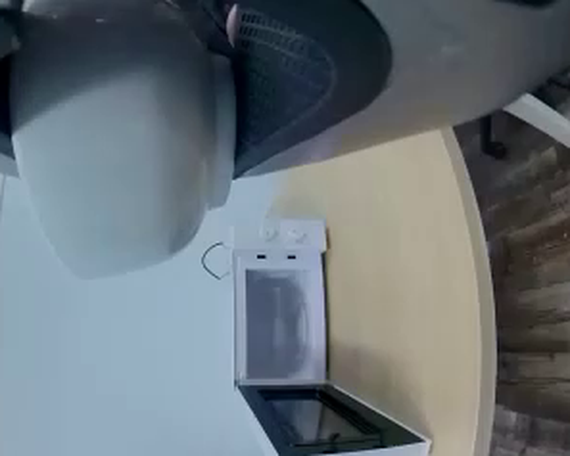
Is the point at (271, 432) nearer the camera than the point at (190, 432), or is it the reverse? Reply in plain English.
The point at (271, 432) is closest.
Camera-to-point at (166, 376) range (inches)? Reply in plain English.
Roughly 39 in from the viewpoint.
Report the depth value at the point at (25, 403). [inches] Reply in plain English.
It's about 29 in away.
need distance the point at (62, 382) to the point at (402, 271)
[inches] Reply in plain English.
I get 49 in.
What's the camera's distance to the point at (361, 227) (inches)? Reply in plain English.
I'd estimate 25 in.
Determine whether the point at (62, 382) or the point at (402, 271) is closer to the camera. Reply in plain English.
The point at (402, 271) is nearer.
